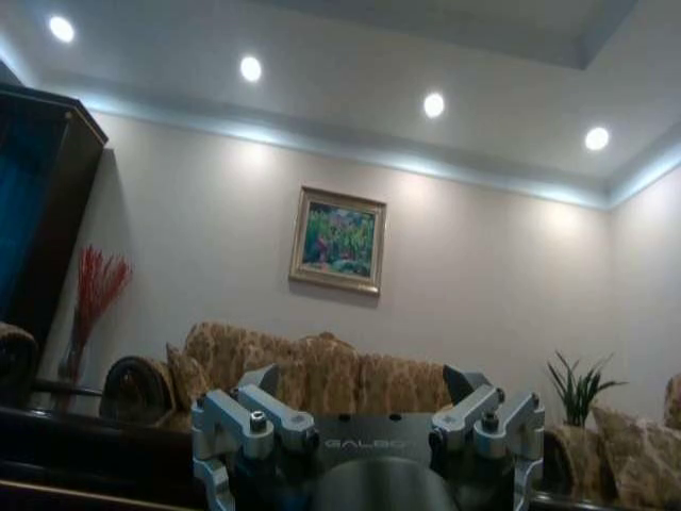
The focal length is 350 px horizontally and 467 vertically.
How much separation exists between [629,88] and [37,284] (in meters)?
4.577

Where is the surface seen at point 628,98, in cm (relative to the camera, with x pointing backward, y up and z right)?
(-261.7, 92.5, 217.0)

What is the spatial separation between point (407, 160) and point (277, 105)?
4.230 ft

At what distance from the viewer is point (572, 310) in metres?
3.106

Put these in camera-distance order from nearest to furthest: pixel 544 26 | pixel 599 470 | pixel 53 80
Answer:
1. pixel 599 470
2. pixel 544 26
3. pixel 53 80

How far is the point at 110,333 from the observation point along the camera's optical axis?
2744mm

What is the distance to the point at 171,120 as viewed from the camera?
3.270 m

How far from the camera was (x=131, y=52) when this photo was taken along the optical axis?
2941mm

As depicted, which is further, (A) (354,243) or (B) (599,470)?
(A) (354,243)

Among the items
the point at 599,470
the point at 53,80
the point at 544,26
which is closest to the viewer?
the point at 599,470

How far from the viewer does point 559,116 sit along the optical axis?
9.342ft

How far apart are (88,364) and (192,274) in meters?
0.916

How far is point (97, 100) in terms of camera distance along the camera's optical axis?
3253 millimetres

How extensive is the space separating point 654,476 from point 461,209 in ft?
7.040

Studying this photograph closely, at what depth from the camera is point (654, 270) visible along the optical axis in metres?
2.806

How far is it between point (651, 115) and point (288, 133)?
3.029 meters

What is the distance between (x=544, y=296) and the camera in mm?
3116

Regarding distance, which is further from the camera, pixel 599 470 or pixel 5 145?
pixel 5 145

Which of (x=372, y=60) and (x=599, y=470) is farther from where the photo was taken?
(x=372, y=60)

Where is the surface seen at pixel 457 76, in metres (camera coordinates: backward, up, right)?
(-2.682, 1.076, 0.880)

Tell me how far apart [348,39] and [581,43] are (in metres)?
1.657

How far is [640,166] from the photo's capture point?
10.080ft

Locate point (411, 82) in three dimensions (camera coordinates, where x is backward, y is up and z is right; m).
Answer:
(-2.796, 1.081, 0.545)
